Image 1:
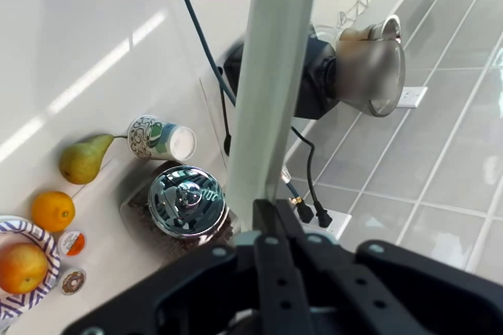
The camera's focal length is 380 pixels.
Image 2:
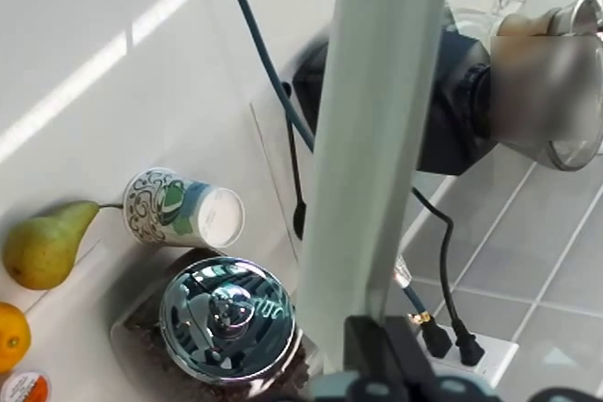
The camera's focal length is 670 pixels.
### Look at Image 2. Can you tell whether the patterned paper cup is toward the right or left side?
Left.

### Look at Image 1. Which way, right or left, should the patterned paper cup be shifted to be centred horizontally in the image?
Right.

